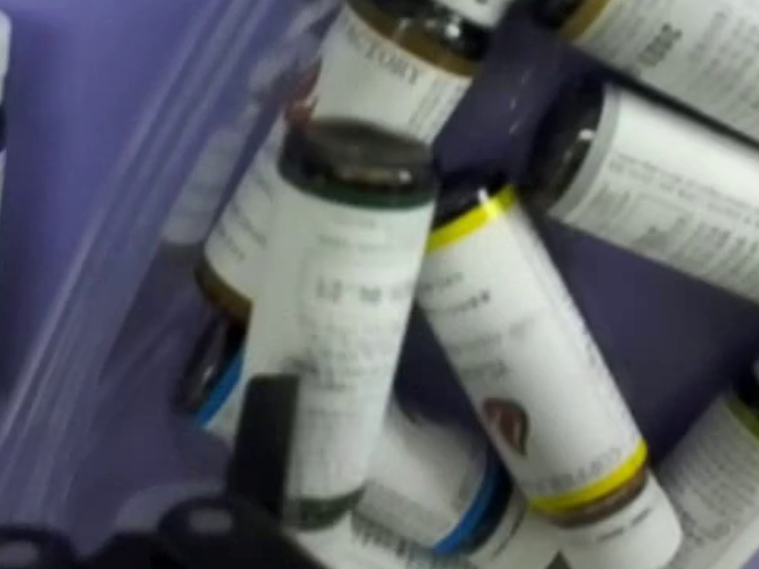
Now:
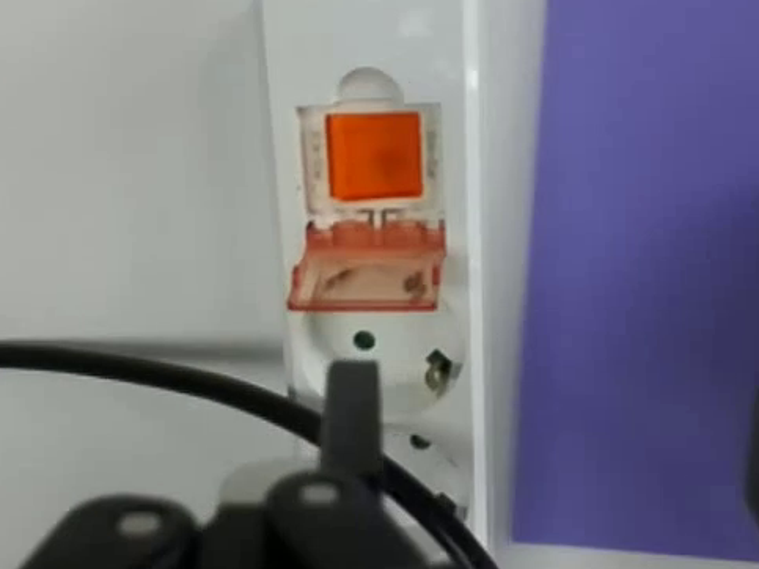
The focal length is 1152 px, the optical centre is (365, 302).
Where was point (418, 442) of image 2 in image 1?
out of view
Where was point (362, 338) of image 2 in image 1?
out of view
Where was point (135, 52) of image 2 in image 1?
out of view
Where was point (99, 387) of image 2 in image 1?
out of view
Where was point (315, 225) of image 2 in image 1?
out of view
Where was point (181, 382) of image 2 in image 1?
out of view
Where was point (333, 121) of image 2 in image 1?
out of view
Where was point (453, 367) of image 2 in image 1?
out of view
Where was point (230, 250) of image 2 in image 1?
out of view
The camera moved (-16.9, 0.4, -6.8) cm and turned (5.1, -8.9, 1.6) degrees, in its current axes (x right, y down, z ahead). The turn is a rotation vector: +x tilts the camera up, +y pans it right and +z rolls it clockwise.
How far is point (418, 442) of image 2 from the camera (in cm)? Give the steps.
Same point in image 1: out of view, so can't triangulate
Depth by eye ≈ 29.5 cm
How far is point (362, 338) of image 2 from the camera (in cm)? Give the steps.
Same point in image 1: out of view, so can't triangulate
Depth by eye ≈ 29.0 cm
